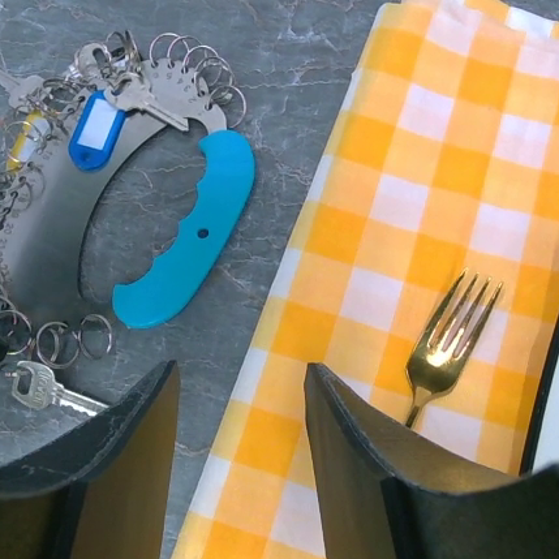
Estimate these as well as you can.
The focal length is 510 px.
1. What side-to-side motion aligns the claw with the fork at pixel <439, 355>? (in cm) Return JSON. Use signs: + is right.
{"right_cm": 9.0}
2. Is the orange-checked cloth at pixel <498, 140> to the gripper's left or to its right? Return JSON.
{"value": "right"}
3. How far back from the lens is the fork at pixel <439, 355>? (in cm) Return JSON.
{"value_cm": 23.3}
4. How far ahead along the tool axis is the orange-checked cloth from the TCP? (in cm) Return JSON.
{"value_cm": 14.9}
